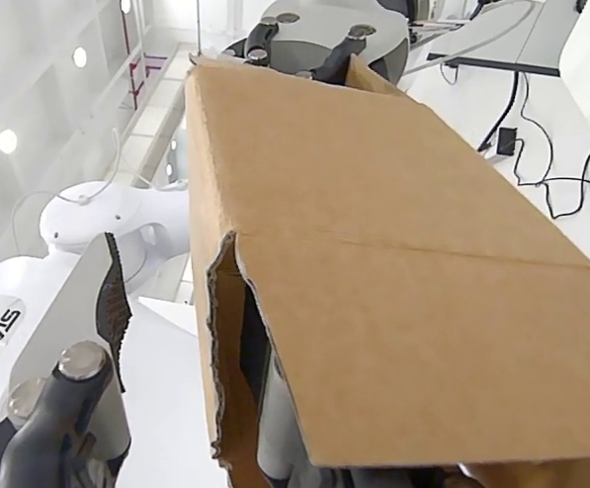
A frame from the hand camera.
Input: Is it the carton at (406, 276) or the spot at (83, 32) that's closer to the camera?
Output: The carton at (406, 276), by the look of it.
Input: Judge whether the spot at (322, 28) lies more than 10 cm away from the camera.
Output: Yes.
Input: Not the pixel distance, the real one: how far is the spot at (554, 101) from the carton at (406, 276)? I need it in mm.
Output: Best guess: 2087 mm.
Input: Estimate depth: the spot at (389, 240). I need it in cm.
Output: That's 10.2 cm.
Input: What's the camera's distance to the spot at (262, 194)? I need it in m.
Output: 0.104 m from the camera.
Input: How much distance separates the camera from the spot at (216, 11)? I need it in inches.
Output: 239.3 in or so.
